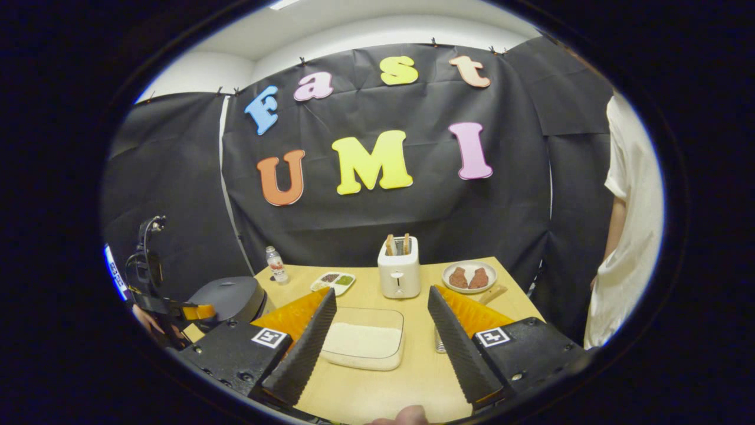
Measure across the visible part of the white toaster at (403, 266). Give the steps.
True size ≈ 12.2 cm
Endpoints: (378, 268), (419, 266)
Size in pixels = √((419 − 378)² + (268 − 266)²) = 41 px
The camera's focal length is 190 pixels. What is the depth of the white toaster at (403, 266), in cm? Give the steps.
Distance from the camera = focal length × true size / size in pixels = 190 × 12.2 / 41 = 56.5 cm
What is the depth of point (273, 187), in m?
0.888
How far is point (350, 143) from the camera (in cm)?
83.8
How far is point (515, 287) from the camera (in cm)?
46.5
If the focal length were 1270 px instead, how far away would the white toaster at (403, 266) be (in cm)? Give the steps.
Distance from the camera = focal length × true size / size in pixels = 1270 × 12.2 / 41 = 377.9 cm
